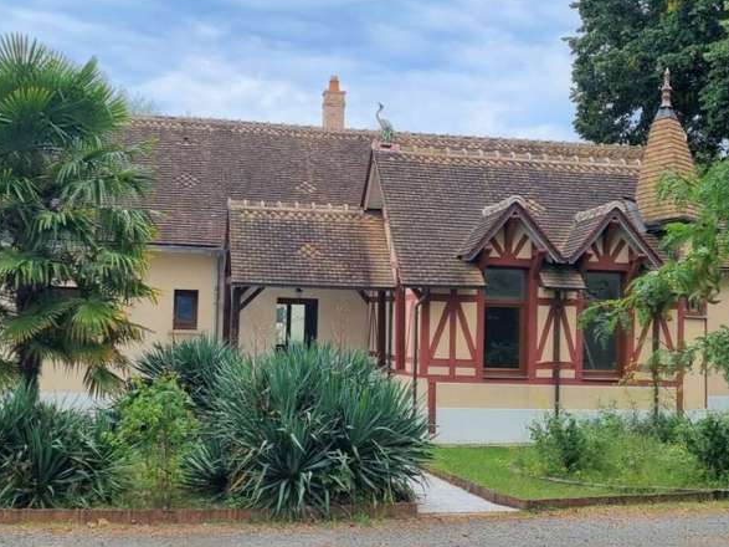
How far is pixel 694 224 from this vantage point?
5.01 m

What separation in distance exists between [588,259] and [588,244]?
1.60ft

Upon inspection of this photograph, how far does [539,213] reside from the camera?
19.5m

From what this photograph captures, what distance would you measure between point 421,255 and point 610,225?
11.1 ft

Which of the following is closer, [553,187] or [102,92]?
[102,92]

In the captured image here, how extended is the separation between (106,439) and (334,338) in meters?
10.1

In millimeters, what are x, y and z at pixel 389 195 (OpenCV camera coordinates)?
(466, -1456, 18890)

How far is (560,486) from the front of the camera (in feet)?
40.9

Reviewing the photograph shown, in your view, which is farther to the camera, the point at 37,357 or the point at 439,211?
the point at 439,211

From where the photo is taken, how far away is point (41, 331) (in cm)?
1166

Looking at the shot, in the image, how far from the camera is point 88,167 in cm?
1218

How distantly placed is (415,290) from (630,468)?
213 inches

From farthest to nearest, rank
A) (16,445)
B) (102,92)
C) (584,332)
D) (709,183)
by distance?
(584,332)
(102,92)
(16,445)
(709,183)

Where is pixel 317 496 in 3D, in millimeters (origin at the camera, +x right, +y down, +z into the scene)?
(-481, 2274, 10268)

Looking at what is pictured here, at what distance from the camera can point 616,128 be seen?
2835 cm

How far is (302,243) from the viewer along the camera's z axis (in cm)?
1887

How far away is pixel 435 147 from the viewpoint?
2246 centimetres

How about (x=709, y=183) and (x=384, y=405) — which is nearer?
(x=709, y=183)

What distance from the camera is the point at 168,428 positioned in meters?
10.9

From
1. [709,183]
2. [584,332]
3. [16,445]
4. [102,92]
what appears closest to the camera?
[709,183]

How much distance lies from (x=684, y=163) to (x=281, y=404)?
12.4m

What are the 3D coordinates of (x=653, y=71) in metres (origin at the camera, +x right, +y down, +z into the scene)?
(7.45, -5.20, 25.94)

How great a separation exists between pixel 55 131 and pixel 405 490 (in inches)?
231
